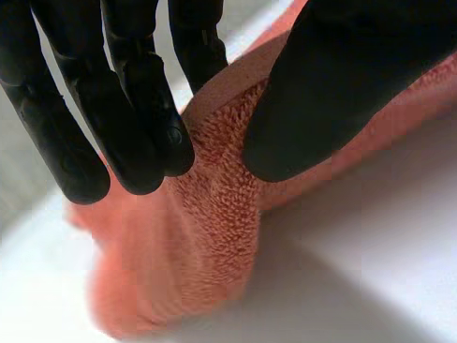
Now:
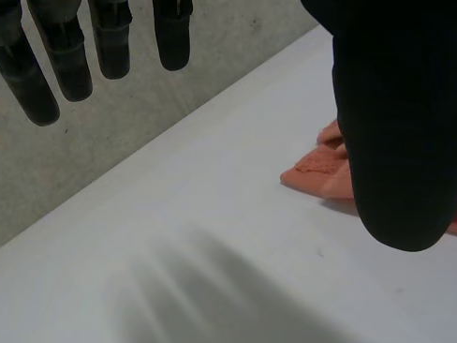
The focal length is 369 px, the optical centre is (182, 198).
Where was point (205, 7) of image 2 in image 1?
out of view
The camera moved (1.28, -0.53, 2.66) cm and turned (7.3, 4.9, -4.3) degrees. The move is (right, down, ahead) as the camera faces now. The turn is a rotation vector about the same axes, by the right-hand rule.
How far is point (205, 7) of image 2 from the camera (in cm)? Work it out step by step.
Match in image 1: out of view, so can't triangulate
Depth by eye ≈ 68.2 cm
